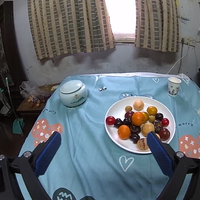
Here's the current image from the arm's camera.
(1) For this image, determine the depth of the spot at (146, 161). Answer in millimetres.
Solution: Somewhere near 253 mm.
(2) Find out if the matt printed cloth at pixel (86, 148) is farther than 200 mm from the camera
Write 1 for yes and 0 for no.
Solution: 1
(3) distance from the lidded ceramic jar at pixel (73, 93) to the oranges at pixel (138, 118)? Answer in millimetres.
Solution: Just about 281 mm.
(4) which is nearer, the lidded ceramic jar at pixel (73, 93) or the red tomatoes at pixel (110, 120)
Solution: It's the red tomatoes.
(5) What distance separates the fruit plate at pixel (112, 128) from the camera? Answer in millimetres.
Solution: It's about 356 mm away.
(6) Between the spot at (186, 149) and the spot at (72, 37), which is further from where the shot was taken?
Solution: The spot at (72, 37) is further away.
